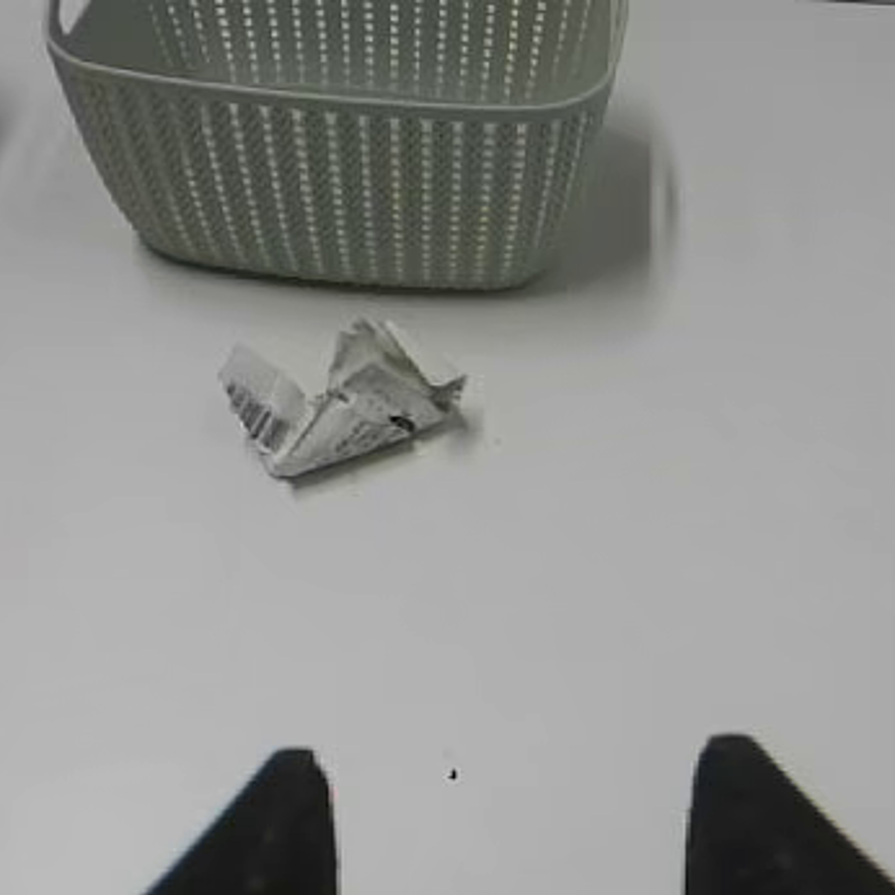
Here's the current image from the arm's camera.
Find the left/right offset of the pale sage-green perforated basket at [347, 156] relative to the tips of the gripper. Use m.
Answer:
About 0.052m to the left, I think.
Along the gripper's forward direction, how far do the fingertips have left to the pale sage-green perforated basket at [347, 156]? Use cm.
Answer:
Approximately 36.6cm.
